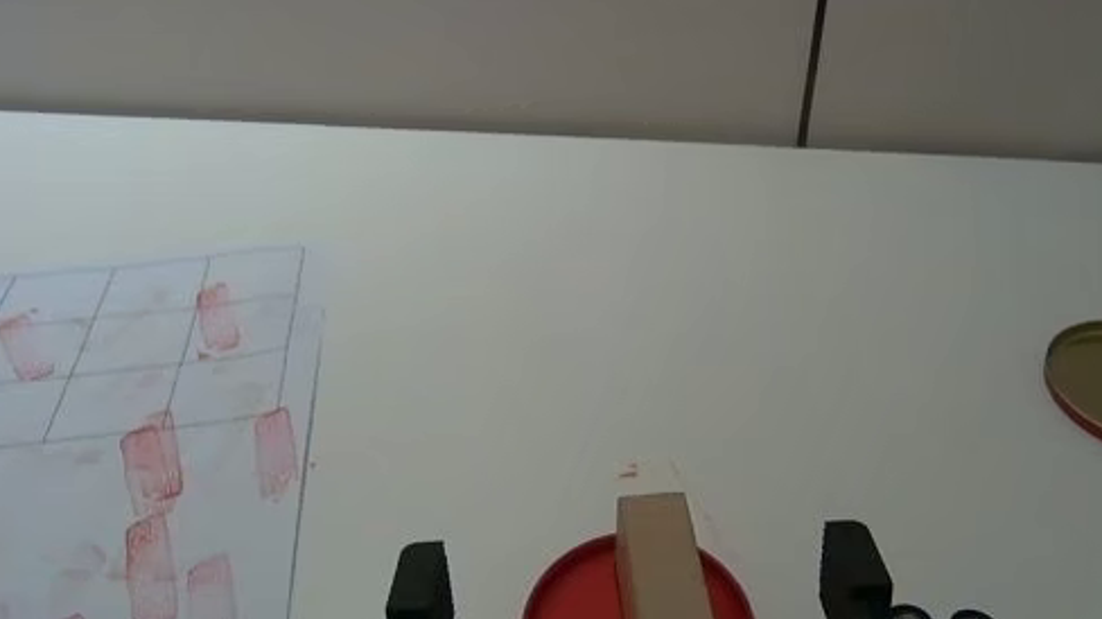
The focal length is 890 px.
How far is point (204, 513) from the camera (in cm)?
28.3
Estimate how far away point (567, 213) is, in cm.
38.8
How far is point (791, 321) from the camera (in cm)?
34.3
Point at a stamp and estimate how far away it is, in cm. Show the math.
Position in the image: (667, 604)
Edges: (624, 608), (709, 595)
Span in pixels = √((709 − 624)² + (608 − 595)²) = 86 px
Actual span ≈ 2.1 cm
Depth = focal length × actual span / span in pixels = 890 × 2.1 / 86 = 21.7 cm
